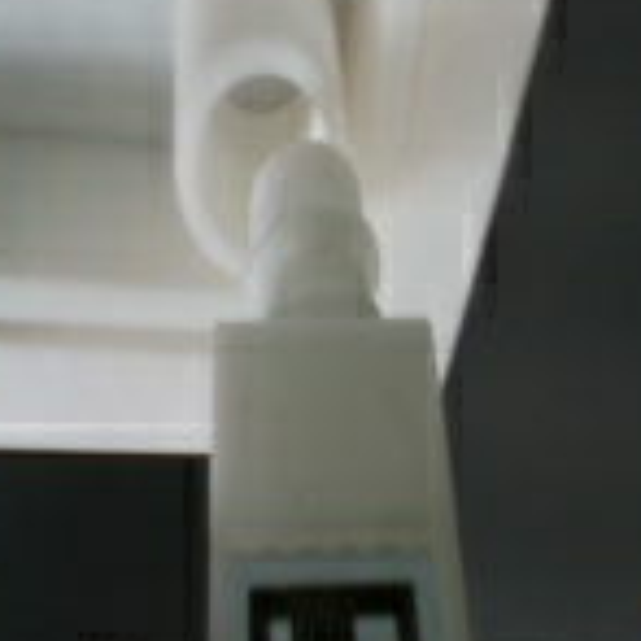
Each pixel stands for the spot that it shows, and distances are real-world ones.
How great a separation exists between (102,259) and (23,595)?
0.122 meters

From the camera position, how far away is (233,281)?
0.453 feet

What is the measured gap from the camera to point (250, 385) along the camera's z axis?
8.1 cm

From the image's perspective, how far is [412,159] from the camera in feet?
0.428

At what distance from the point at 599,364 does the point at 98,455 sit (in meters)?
0.149

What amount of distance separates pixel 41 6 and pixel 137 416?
0.162ft

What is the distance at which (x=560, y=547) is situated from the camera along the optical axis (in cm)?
25.1

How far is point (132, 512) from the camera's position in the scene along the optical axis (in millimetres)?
214

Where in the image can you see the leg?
(333, 521)

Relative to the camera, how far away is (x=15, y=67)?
0.137 m

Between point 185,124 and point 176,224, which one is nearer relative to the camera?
point 185,124

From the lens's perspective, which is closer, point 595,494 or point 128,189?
point 128,189

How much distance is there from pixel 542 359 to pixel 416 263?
7.8 centimetres

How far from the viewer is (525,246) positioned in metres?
0.184

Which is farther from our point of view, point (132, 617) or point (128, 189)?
point (132, 617)

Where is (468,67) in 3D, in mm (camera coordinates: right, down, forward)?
(26, -25, 123)

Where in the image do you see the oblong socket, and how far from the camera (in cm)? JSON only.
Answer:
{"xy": [250, 50], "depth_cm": 11.4}

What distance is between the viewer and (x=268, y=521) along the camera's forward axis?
0.250ft

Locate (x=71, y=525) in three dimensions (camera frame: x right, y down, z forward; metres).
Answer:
(-0.078, 0.036, 0.213)
